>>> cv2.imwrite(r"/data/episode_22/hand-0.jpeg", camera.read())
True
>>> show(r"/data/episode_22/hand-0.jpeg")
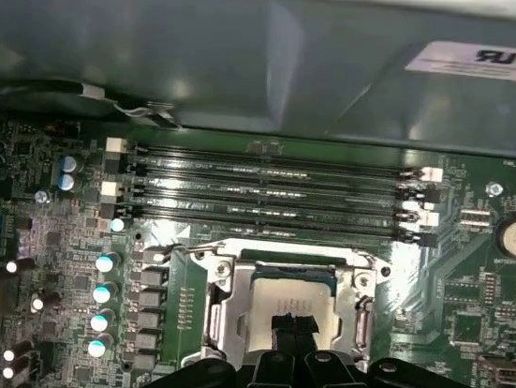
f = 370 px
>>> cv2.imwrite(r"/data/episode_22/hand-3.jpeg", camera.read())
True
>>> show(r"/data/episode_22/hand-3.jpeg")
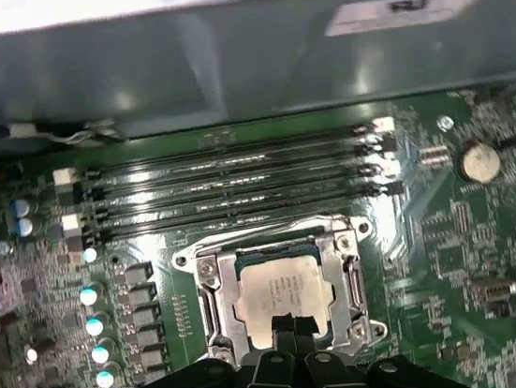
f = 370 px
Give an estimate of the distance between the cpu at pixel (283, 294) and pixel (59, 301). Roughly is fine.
Approx. 112 mm
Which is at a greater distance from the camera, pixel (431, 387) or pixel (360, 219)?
Pixel (360, 219)
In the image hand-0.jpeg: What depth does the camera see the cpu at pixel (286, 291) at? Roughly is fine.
Approx. 182 mm
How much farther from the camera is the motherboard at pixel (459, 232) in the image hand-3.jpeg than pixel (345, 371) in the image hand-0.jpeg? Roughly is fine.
90 mm
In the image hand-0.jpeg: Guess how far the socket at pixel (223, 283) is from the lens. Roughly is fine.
Approx. 187 mm
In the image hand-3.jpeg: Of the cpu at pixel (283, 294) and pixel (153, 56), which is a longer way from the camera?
The cpu at pixel (283, 294)
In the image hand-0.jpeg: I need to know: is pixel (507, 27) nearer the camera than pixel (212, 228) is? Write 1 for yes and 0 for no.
1
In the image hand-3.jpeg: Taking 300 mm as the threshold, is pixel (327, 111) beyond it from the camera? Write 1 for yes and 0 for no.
0
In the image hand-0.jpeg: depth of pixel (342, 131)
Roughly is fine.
Approx. 172 mm
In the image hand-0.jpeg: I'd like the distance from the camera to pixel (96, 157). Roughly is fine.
Approx. 193 mm
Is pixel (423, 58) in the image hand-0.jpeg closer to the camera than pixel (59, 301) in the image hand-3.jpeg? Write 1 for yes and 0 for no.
1
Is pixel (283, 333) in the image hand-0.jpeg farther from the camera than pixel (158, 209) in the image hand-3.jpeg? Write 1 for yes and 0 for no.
0
